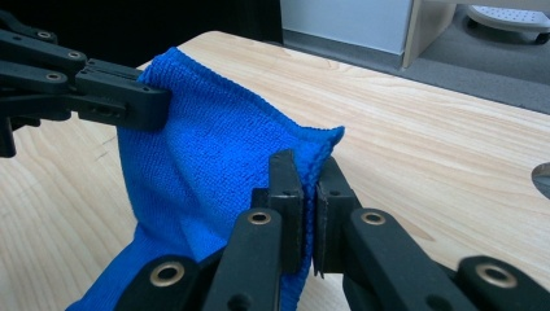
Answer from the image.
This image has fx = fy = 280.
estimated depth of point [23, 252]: 0.246 m
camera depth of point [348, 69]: 0.376 m
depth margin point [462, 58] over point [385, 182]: 1.142 m
